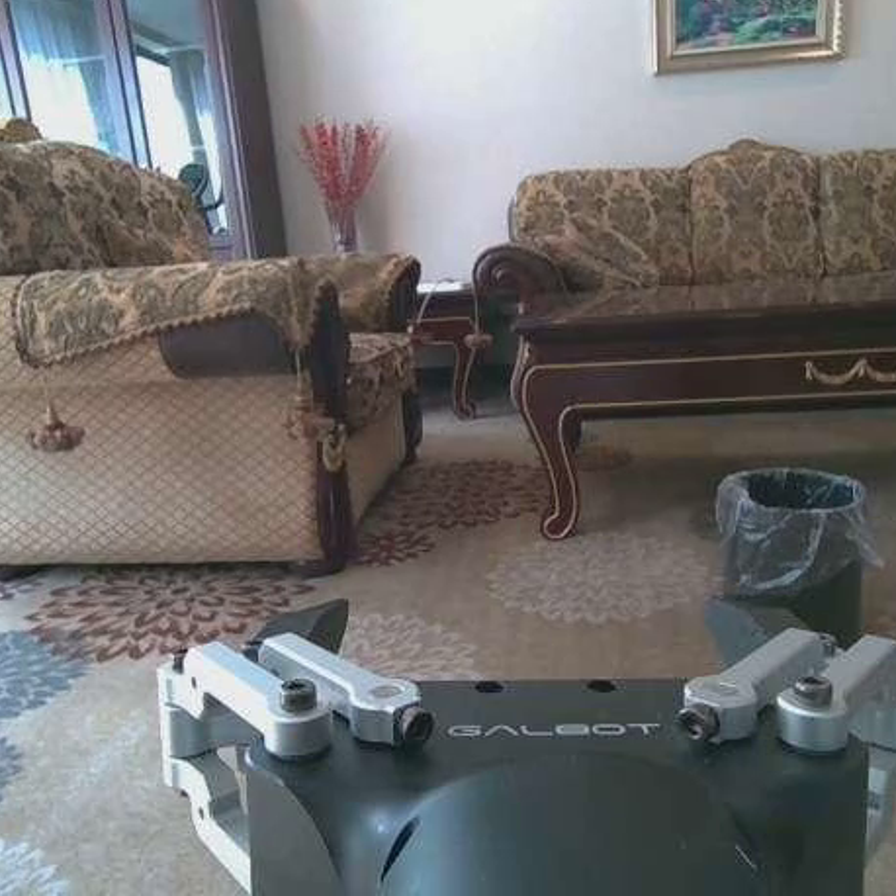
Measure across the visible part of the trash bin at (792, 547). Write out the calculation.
Actual size ≈ 21.6 cm
Opposite edges: (718, 527), (861, 566)
Size in pixels = √((861 − 718)² + (566 − 527)²) = 148 px
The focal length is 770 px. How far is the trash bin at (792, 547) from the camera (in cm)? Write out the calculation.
Depth = focal length × actual size ÷ size in pixels = 770 × 21.6 ÷ 148 = 112.4 cm
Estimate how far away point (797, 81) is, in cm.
335.5
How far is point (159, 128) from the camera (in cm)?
334.0
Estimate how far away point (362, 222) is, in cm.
369.9
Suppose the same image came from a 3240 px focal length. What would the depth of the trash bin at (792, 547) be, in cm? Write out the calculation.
Depth = focal length × actual size ÷ size in pixels = 3240 × 21.6 ÷ 148 = 472.9 cm
